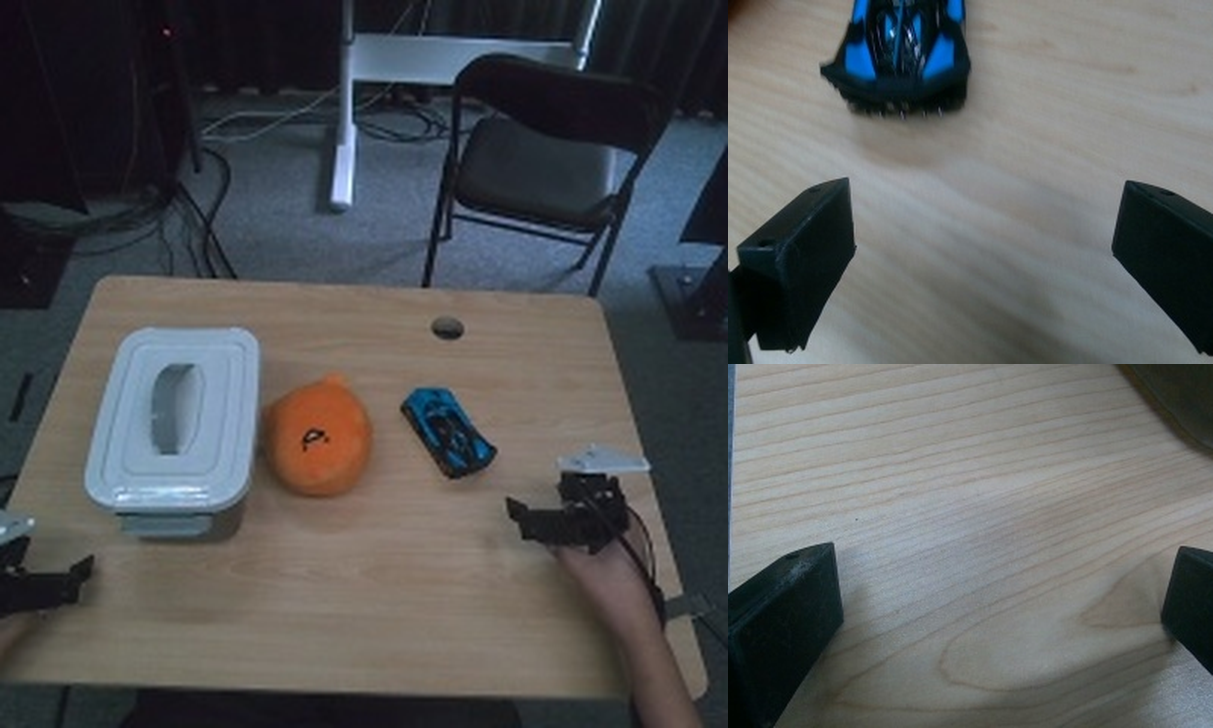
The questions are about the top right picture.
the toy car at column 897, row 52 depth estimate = 15.6cm
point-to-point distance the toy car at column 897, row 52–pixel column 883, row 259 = 9.7cm
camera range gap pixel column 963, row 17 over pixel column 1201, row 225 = 11.4cm
